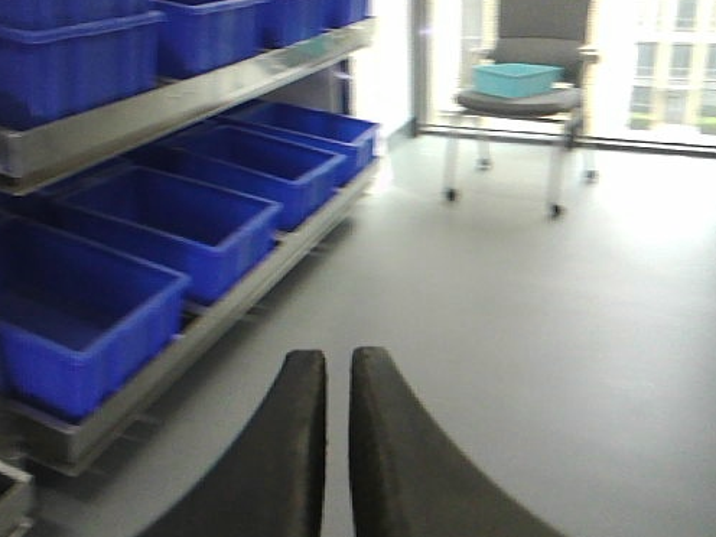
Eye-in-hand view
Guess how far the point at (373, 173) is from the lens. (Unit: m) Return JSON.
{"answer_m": 2.86}
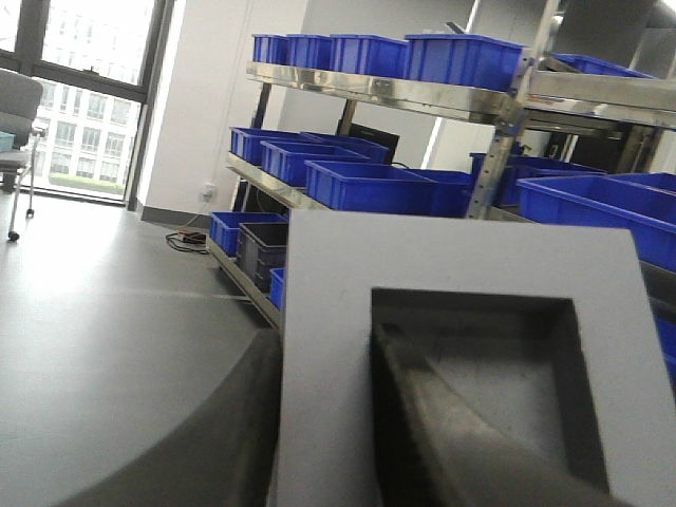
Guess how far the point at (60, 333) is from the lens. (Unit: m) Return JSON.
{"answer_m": 2.15}
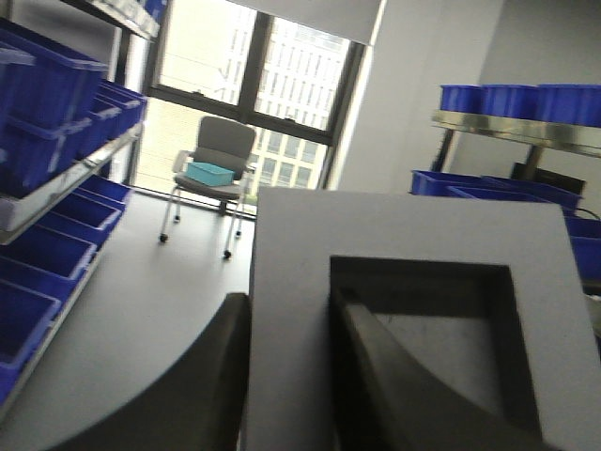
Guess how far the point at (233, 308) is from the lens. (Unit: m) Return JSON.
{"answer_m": 0.11}
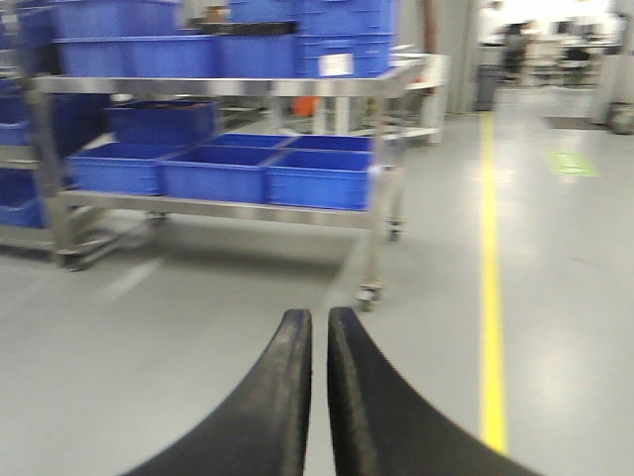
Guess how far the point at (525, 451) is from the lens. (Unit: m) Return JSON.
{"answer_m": 1.11}
